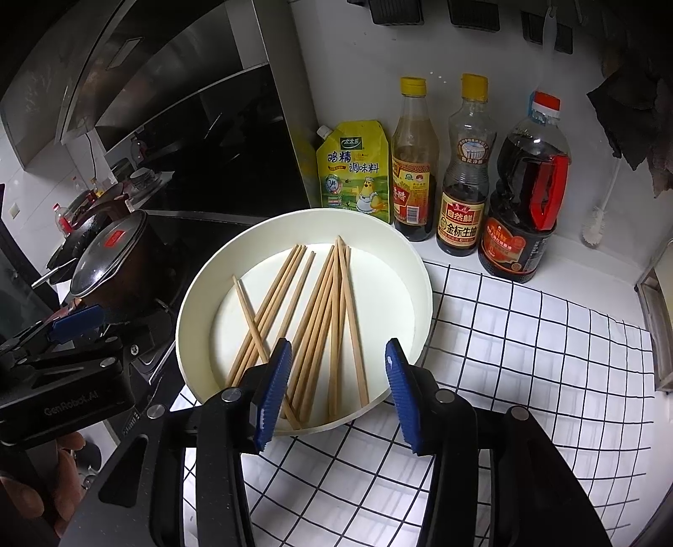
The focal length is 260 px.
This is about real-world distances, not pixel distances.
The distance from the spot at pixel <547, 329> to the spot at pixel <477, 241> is 16.6cm.
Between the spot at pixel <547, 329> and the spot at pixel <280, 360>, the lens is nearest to the spot at pixel <280, 360>.
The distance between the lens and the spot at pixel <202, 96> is 29.7cm.
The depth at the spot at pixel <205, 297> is 31.8cm.
